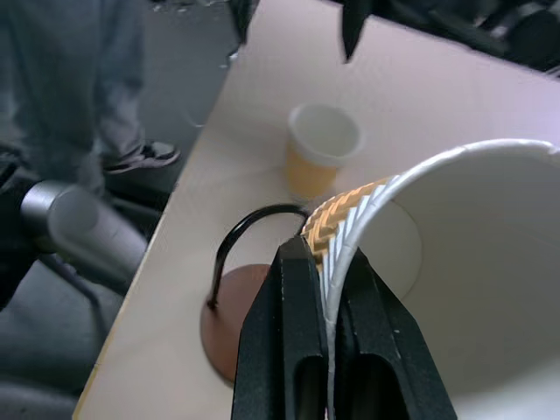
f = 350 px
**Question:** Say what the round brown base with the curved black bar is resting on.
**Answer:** It is resting on the pale tabletop.

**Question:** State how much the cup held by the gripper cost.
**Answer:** I can't tell the cup's price from the photo.

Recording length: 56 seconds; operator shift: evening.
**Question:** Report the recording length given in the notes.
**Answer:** The recording length is 56 seconds.

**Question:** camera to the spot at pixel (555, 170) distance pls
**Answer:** approximately 7.0 cm

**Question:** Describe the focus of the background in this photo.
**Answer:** Soft and somewhat blurry.

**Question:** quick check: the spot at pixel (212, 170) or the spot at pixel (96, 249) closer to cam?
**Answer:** the spot at pixel (212, 170)

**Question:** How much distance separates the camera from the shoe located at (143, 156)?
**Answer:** approximately 122.1 cm

